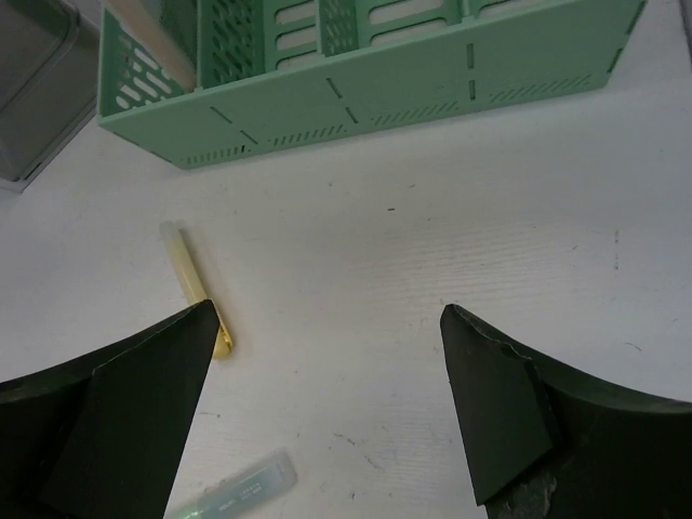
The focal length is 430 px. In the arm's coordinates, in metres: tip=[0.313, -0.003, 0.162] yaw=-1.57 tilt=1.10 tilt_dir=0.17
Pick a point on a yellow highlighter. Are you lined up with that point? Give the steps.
Yellow highlighter: at (178, 253)
Spot straight below the gripper: (404, 329)
Offset right in the image ≈ -0.179 m
Offset up in the image ≈ 0.061 m
Image right, in the arm's axes = (cos(yaw), sin(yaw)) = (cos(-1.57), sin(-1.57)) = (0.001, -1.000)
Image up, in the arm's axes = (-sin(yaw), cos(yaw)) = (1.000, 0.001)
Move = offset right × image right + offset up × image up = -0.179 × (0.001, -1.000) + 0.061 × (1.000, 0.001) = (0.061, 0.179) m
New position = tip + move = (0.313, -0.003) + (0.061, 0.179) = (0.374, 0.176) m
Length of the move = √(0.061² + 0.179²) = 0.189 m
Lined up (within 0.02 m)? 0.189 ≥ 0.02, so no
